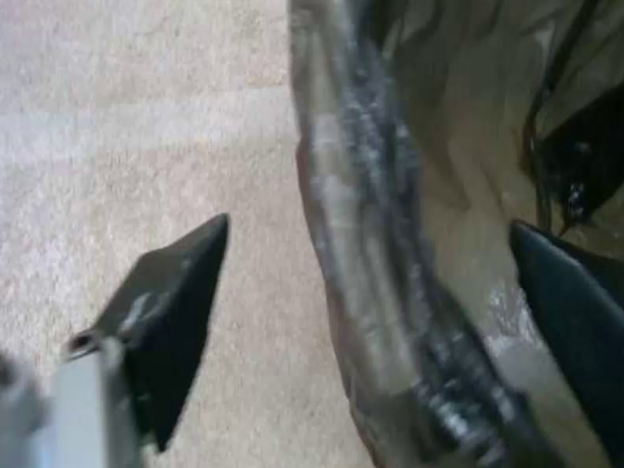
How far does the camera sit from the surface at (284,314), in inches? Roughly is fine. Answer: About 12 inches from the camera.
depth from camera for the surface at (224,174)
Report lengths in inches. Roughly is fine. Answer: Close to 14 inches.
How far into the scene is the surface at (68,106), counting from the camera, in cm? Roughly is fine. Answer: Estimated at 38 centimeters.
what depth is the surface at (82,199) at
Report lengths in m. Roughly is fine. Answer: Approximately 0.34 meters.
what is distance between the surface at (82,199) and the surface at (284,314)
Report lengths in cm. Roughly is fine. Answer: I get 20 centimeters.
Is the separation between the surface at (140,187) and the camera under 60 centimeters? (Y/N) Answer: Y
